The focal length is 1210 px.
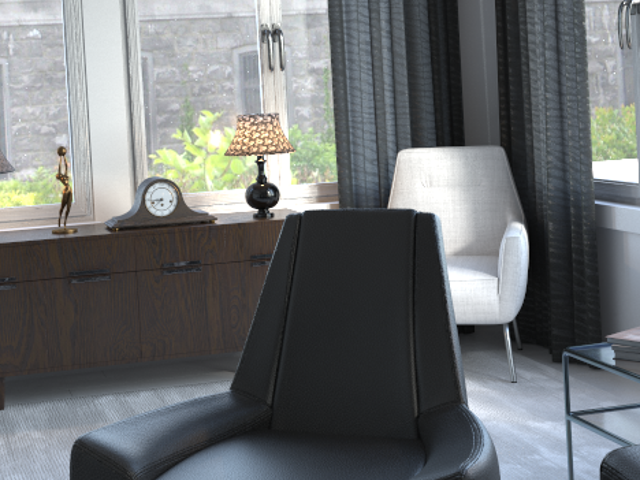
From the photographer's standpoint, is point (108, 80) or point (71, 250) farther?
point (108, 80)

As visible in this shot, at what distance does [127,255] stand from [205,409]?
178 centimetres

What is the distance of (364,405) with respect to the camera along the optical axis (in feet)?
9.07

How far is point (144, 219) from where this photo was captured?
451cm

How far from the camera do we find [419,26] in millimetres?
5039

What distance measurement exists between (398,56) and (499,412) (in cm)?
163

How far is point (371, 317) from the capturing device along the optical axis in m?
2.79

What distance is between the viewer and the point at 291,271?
9.47 ft

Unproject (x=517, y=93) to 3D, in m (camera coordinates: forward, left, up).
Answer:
(4.97, -0.80, 0.60)

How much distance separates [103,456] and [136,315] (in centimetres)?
208

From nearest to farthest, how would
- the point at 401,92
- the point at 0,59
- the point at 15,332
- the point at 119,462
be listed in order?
the point at 119,462 → the point at 15,332 → the point at 0,59 → the point at 401,92

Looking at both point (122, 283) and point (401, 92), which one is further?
point (401, 92)

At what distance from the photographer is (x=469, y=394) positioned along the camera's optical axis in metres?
4.37

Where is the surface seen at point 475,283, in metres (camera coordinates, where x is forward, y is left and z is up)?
(4.49, -0.55, -0.15)

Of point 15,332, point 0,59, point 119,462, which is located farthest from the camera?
point 0,59

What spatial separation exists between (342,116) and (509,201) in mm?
746

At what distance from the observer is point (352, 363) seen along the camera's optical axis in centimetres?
279

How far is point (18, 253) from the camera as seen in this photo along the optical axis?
4.29 m

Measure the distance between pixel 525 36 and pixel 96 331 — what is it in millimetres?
2046

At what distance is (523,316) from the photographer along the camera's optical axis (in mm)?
5102

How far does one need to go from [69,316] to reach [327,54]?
5.26 feet

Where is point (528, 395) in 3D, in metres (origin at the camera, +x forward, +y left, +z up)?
(4.33, -0.71, -0.53)

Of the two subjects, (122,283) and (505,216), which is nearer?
(122,283)
